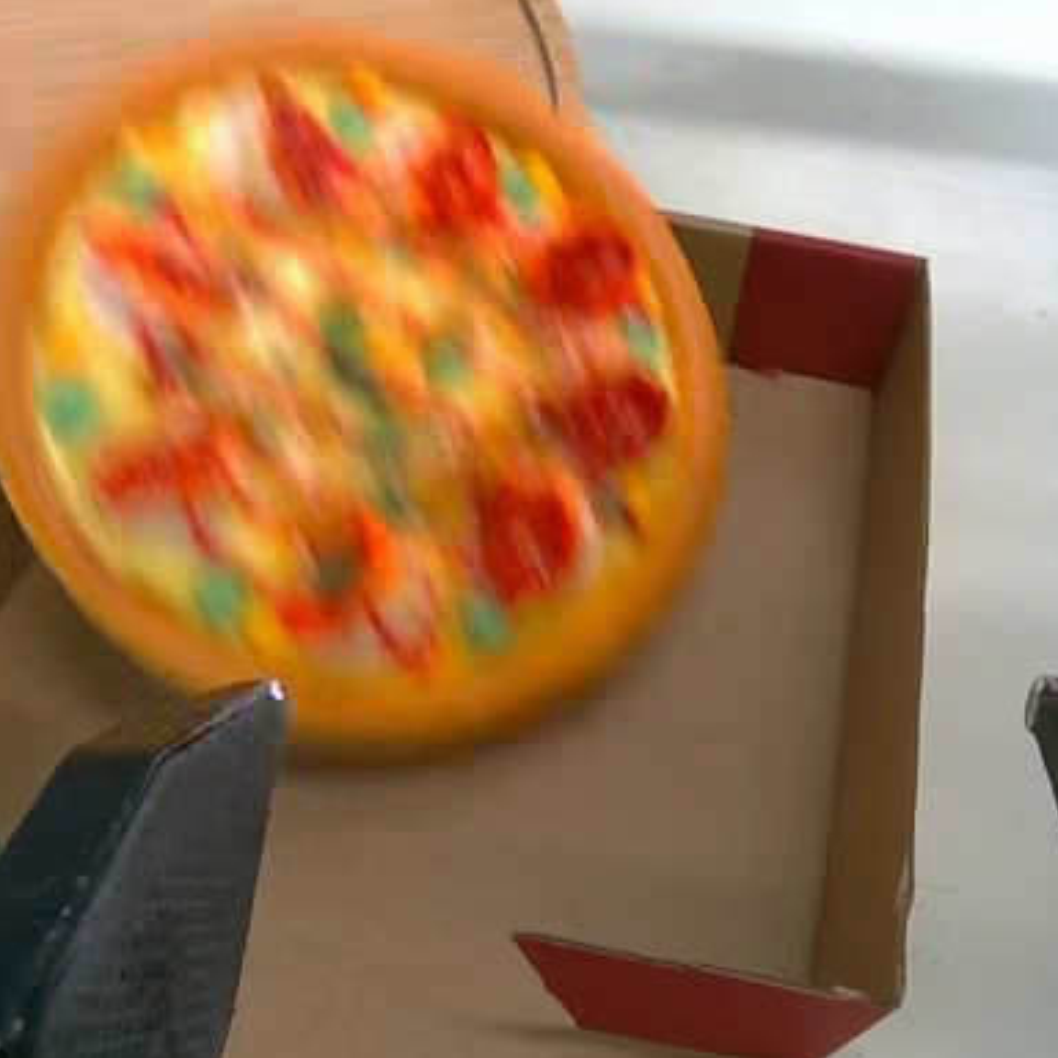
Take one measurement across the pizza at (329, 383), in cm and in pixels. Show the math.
Actual span ≈ 15.3 cm
Opposite edges: (40, 227), (671, 567)
Span in the image = √((671 - 40)² + (567 - 227)²) = 717 px
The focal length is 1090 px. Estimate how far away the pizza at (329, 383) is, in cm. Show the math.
Depth = focal length · actual span / span in the image = 1090 · 15.3 / 717 = 23.3 cm
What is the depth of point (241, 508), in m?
0.23
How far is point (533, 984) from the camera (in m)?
0.21
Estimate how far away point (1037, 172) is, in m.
0.42
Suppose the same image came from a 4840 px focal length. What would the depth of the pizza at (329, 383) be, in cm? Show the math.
Depth = focal length · actual span / span in the image = 4840 · 15.3 / 717 = 103.3 cm
